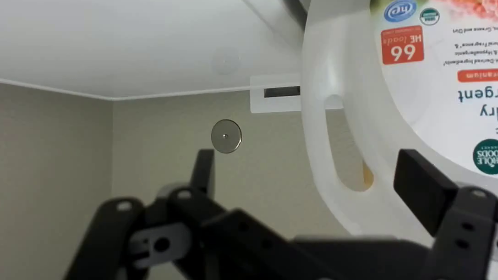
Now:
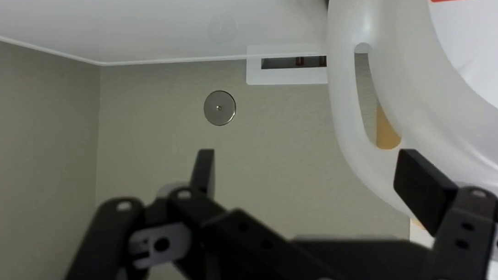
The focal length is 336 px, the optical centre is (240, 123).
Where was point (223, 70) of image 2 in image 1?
[228, 100]
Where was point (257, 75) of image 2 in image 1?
[260, 104]
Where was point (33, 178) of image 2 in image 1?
[51, 211]
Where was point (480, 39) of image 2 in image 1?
[427, 96]
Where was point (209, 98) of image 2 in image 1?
[215, 127]
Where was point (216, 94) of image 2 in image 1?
[222, 123]
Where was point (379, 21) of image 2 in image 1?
[343, 78]
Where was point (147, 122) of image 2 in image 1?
[158, 152]
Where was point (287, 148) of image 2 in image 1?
[293, 173]
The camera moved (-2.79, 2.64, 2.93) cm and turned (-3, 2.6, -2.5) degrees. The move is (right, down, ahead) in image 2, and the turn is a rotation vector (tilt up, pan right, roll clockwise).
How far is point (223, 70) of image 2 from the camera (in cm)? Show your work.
Same point in image 1: (228, 100)
Lens distortion: small
With the camera's turn undone = (228, 100) rotated by (3, -2.6, 2.5) degrees = (214, 81)
Parallax in y = 81 - 70 = 11 px
Pixels from centre = 81 - 123 = -42 px
Depth = (focal length * move down - pixels from centre * move ahead) / parallax = (336 * 2.64 - (-42) * 2.93) / 11 = (887.04 - (-123.06)) / 11 = 1010.1 / 11 = 91.8 cm
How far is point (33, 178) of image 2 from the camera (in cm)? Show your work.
Same point in image 1: (51, 211)
Lens distortion: small
With the camera's turn undone = (51, 211) rotated by (3, -2.6, 2.5) degrees = (29, 186)
Parallax in y = 186 - 178 = 8 px, too small to triangulate
Estimated depth ≈ 87.8 cm
